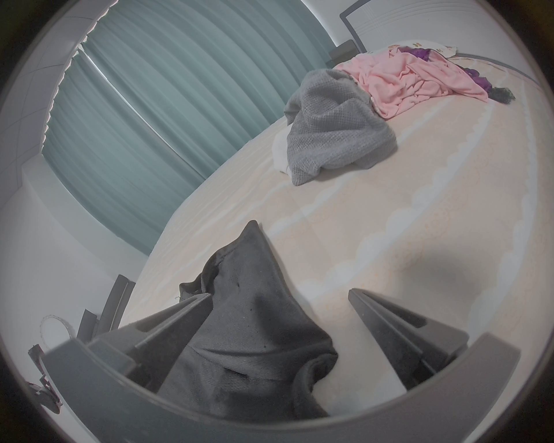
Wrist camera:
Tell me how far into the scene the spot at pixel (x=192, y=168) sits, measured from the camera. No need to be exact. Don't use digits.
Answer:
one hundred twenty-four centimetres
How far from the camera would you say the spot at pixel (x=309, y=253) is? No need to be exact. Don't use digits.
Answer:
twelve centimetres
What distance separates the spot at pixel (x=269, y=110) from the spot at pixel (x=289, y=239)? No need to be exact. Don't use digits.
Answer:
one hundred thirty centimetres
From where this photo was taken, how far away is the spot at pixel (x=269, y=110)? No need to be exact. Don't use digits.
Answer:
one hundred five centimetres
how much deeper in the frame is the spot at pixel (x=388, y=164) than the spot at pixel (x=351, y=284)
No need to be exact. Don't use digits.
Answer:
four centimetres
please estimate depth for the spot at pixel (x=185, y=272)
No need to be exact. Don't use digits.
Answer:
twenty-three centimetres
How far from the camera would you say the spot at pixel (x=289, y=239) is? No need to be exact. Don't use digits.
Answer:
fourteen centimetres
